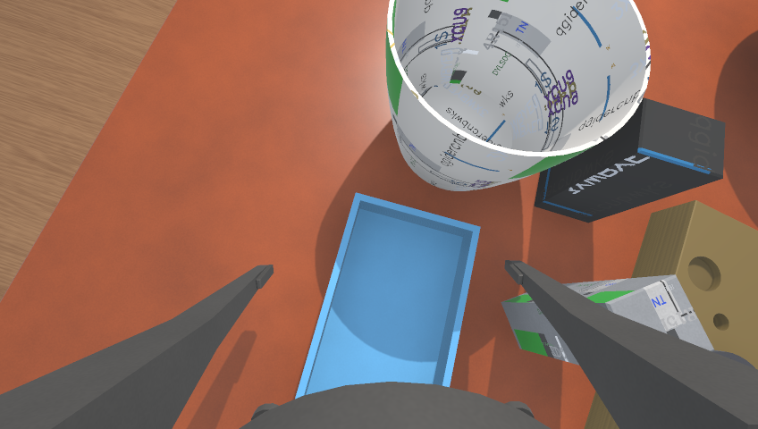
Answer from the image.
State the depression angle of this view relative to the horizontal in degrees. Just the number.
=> 76
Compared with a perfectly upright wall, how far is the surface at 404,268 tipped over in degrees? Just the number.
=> 90
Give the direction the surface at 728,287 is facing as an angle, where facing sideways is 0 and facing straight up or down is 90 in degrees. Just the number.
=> 90
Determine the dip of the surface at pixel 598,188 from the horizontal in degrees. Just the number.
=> 90
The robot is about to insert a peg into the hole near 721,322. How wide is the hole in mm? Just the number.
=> 8
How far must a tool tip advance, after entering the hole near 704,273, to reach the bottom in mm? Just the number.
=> 5
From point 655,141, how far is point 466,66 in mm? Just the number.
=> 116
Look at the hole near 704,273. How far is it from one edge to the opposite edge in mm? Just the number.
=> 18
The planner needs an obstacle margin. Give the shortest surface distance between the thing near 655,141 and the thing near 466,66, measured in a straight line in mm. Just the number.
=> 5
